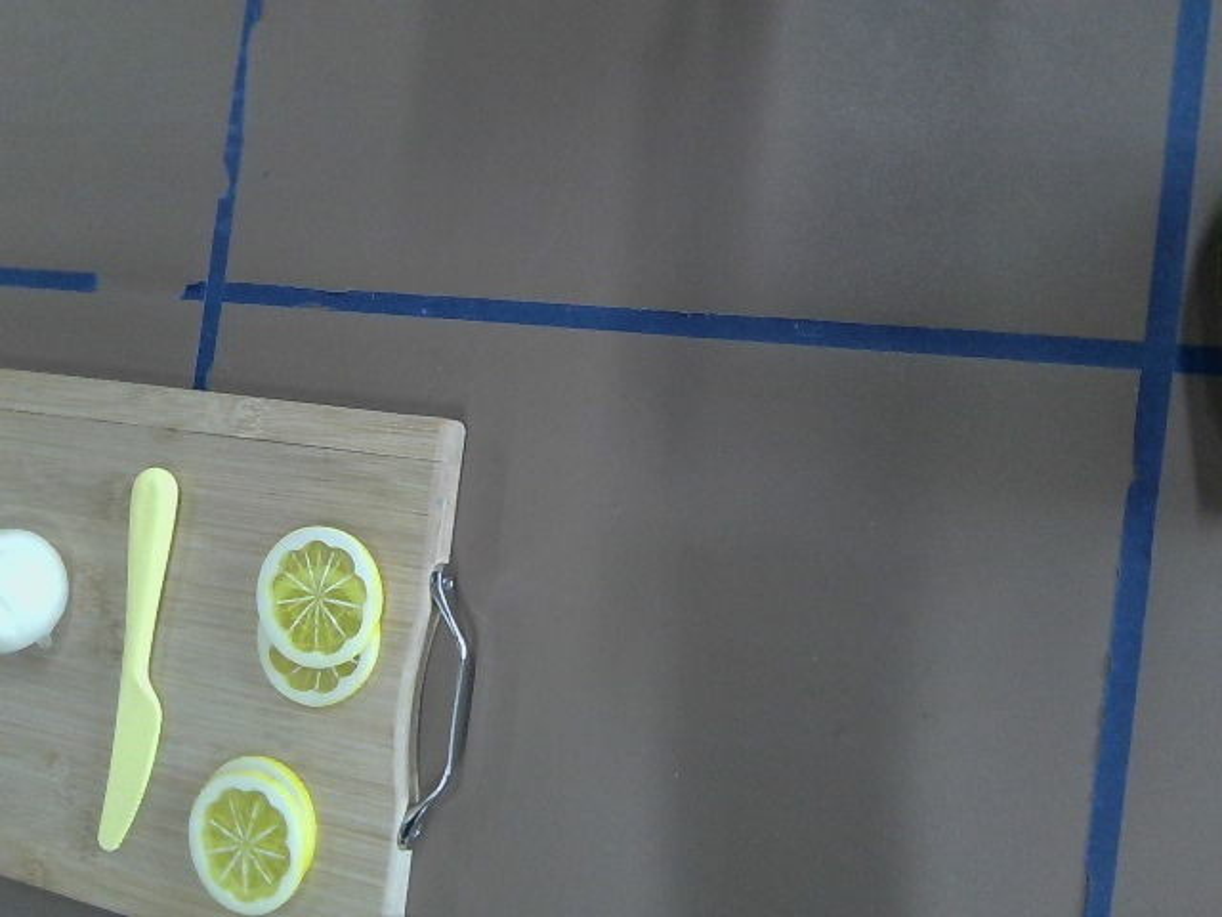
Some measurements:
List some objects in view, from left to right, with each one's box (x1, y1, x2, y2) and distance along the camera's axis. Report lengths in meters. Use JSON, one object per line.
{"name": "wooden tray", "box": [0, 371, 464, 917], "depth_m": 0.392}
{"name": "white round object", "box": [0, 529, 69, 653], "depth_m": 0.400}
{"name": "yellow plastic knife", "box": [97, 468, 179, 850], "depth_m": 0.397}
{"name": "lemon slice", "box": [189, 758, 317, 915], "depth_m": 0.373}
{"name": "lemon slice", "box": [258, 527, 382, 669], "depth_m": 0.371}
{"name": "lemon slice", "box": [258, 627, 380, 707], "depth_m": 0.374}

